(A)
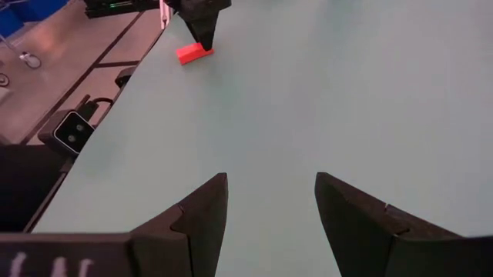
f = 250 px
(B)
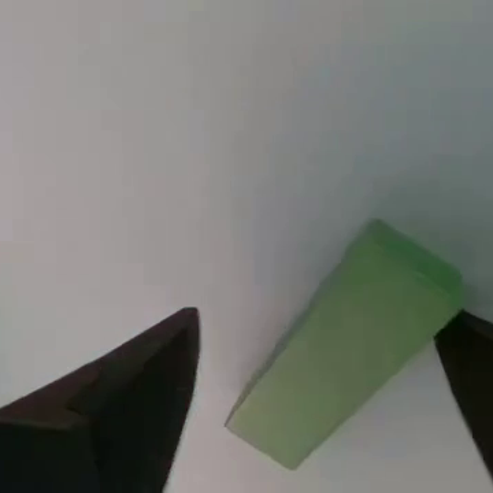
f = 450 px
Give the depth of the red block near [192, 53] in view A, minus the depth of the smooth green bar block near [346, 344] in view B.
30.2 cm
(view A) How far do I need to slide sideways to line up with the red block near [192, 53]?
9.9 cm to the left
